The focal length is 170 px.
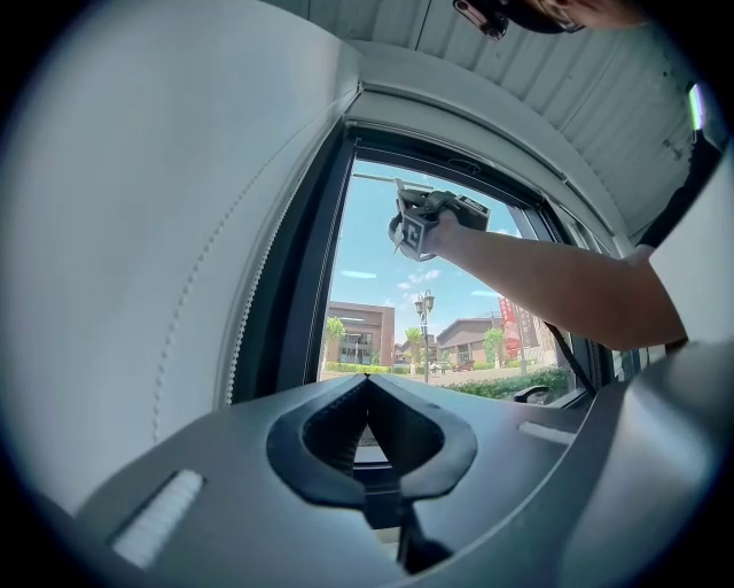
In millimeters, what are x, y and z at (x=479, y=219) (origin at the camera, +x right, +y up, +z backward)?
(183, 115, -243)

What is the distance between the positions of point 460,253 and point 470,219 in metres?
0.077

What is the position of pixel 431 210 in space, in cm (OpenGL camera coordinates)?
(10.1, 12.6, -25.1)

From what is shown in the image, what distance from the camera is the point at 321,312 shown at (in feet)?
0.726

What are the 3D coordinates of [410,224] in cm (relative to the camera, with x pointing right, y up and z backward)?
(6.4, 9.9, -24.9)

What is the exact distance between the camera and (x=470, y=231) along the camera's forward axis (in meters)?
0.217

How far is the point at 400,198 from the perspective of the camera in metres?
0.333

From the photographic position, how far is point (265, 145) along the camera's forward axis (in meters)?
0.137

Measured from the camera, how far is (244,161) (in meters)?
0.115

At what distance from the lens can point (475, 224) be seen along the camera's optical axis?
0.249 m

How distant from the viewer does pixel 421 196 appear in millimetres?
293

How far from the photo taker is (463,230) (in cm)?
22.3

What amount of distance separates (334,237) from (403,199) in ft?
0.566

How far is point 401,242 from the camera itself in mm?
270
